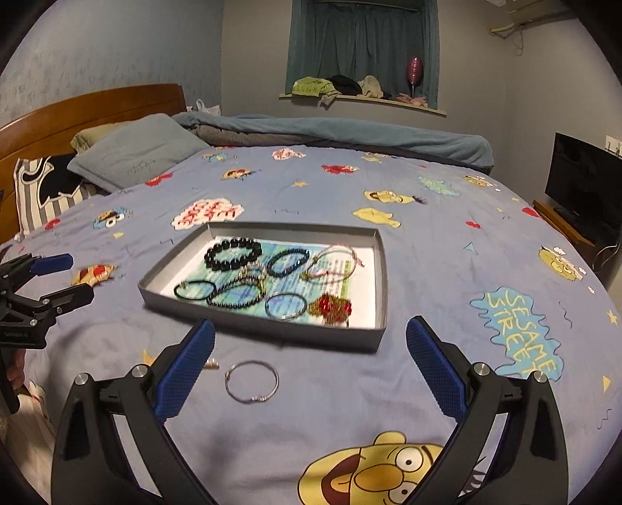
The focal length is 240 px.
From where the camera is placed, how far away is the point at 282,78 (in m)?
1.870

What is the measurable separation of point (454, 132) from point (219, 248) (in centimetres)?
242.5

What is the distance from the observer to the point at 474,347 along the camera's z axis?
0.200 metres

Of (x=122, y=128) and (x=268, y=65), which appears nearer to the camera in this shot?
(x=122, y=128)

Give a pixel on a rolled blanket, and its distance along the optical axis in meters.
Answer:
(331, 136), 1.095 meters

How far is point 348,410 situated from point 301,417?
0.037 metres

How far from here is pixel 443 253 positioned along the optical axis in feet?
1.156

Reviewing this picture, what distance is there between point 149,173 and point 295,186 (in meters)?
0.598

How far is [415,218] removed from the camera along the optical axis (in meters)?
0.464

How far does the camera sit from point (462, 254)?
0.348m

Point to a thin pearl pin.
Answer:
(212,364)

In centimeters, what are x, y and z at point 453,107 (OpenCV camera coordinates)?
(139.4, -140.7, 164.9)

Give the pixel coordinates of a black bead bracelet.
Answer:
(232, 255)

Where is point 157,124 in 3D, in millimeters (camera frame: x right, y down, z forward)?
(-808, -695, 955)

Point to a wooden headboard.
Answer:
(89, 107)

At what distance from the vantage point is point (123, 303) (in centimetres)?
26.1

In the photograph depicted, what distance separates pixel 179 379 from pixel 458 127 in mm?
2596

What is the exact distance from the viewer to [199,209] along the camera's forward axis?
508mm

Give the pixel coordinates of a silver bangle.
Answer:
(285, 306)

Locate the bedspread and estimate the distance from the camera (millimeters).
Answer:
(447, 241), 385 millimeters

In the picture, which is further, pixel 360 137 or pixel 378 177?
pixel 360 137

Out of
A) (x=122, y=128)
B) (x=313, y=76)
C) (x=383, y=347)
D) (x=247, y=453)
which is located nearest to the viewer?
(x=247, y=453)

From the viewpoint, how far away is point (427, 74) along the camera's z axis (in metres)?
1.643
